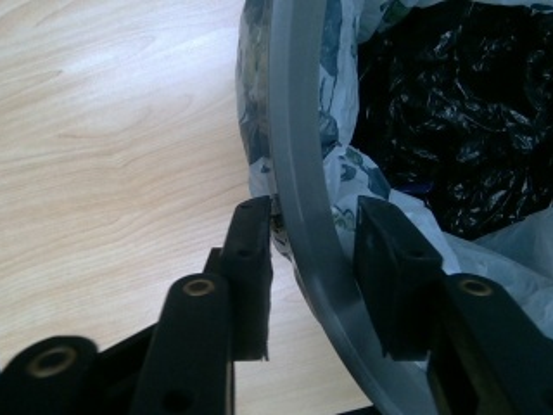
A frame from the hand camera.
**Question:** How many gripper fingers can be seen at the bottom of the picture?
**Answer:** There are two gripper fingers.

**Question:** dist the surface at (477,168) to the surface at (197,242)?
**Answer:** 26.2 cm

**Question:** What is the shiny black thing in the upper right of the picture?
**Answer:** It is crumpled black plastic, like a garbage bag.

**Question:** Between the surface at (101,220) and the bin at (303,215), what's the distance?
**Answer:** 34.8 cm

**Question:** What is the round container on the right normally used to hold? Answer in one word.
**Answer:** Trash

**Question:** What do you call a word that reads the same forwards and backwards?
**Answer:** It is called a palindrome.

**Question:** Which of the bin at (303,215) or the surface at (529,111) is the shorter distance from the camera?
**Answer:** the bin at (303,215)

